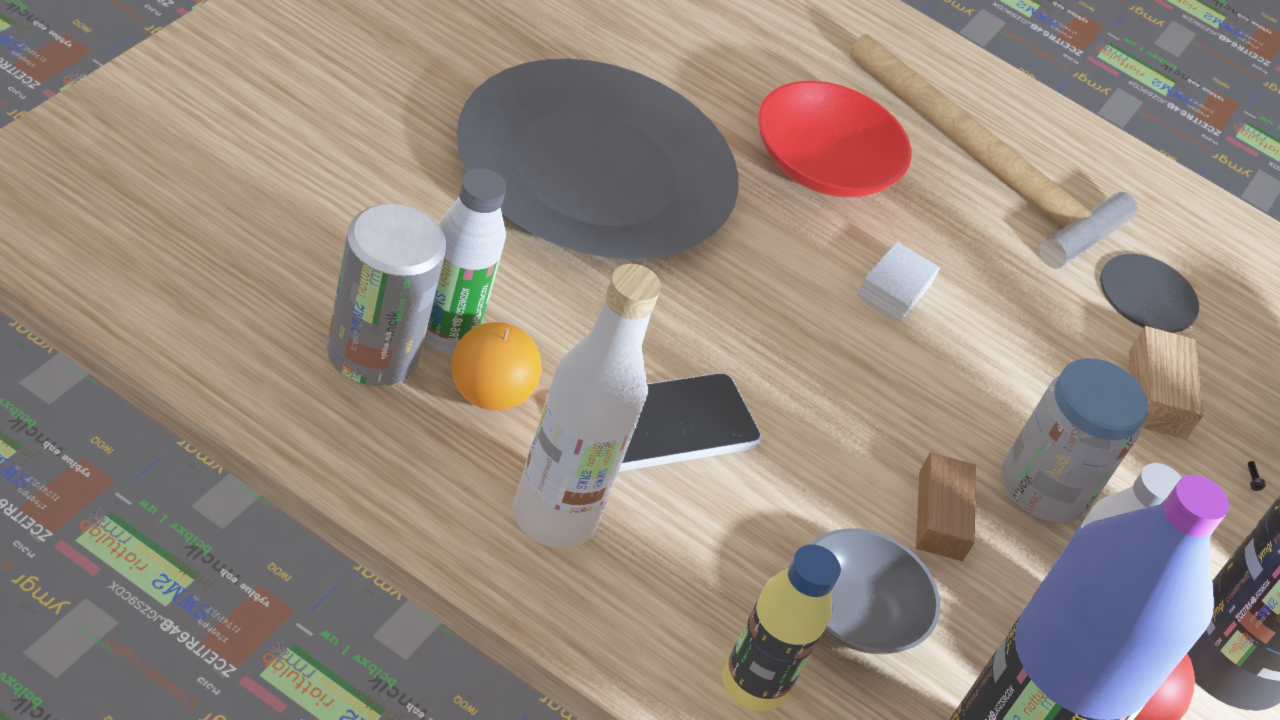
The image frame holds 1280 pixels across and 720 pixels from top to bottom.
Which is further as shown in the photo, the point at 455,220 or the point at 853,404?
the point at 853,404

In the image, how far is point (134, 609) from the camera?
2.200 metres

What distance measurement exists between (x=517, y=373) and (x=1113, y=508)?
0.408m

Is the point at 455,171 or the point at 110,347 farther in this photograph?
the point at 455,171

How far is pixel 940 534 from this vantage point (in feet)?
4.489

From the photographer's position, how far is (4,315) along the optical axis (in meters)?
2.432

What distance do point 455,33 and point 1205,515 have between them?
32.99 inches

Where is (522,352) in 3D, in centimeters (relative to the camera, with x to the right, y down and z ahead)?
(-8.1, -0.5, 134.2)

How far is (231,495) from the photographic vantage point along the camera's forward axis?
7.662 ft

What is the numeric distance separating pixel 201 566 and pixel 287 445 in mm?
1004

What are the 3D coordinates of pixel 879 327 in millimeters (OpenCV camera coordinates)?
(188, -26, 1527)

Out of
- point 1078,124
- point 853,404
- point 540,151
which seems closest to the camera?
point 853,404

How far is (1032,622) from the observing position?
1128 millimetres

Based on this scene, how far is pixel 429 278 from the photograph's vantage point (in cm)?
129.3

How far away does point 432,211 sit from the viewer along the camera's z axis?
1.491 metres

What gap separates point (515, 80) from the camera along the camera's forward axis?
159.3 cm

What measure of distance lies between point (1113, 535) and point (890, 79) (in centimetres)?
72.9
